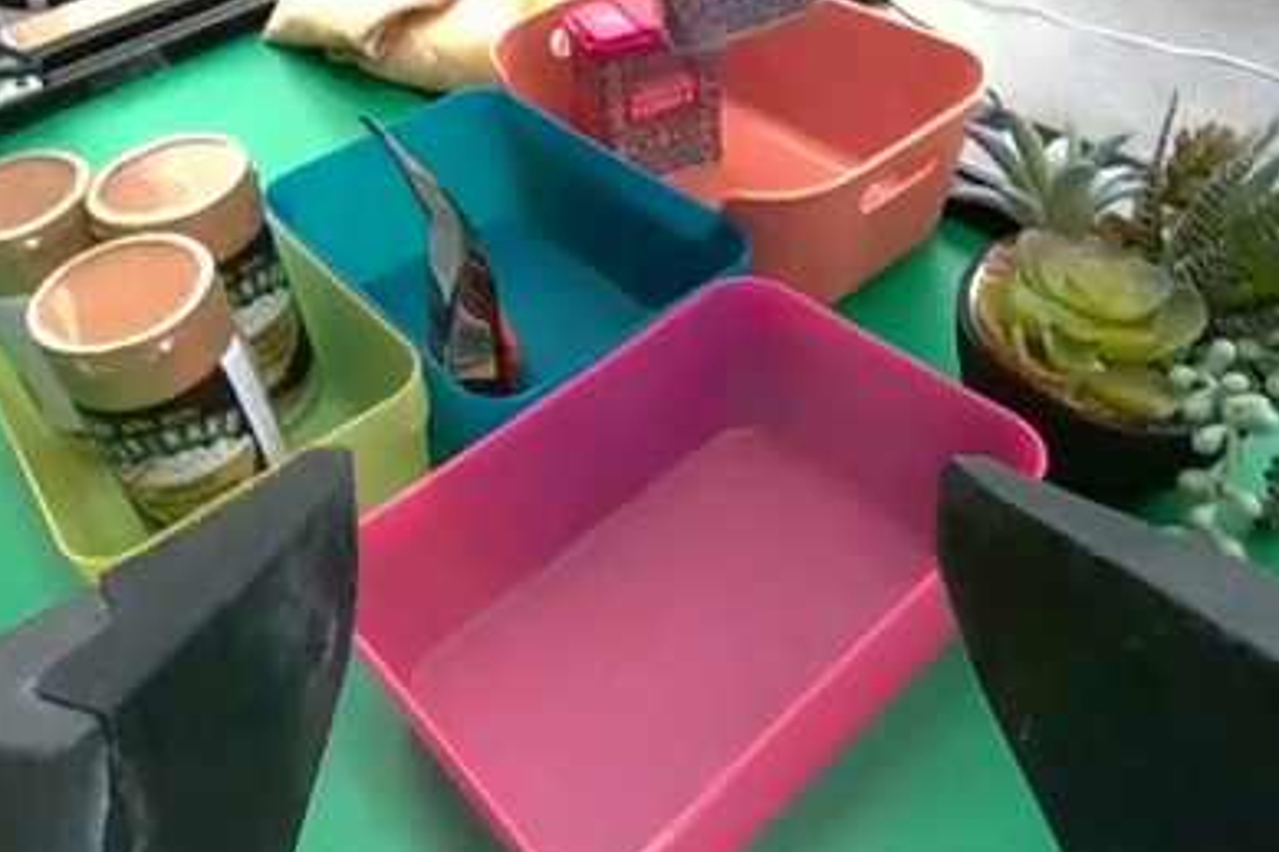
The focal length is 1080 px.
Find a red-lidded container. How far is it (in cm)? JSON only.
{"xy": [649, 87], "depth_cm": 50.0}
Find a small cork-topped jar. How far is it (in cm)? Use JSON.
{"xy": [136, 337], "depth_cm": 31.7}
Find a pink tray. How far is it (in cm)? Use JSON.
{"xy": [655, 613], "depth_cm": 35.1}
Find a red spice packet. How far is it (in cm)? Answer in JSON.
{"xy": [471, 343], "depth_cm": 40.1}
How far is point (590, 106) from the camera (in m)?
0.51
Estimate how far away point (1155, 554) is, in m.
0.08
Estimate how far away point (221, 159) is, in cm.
39.0
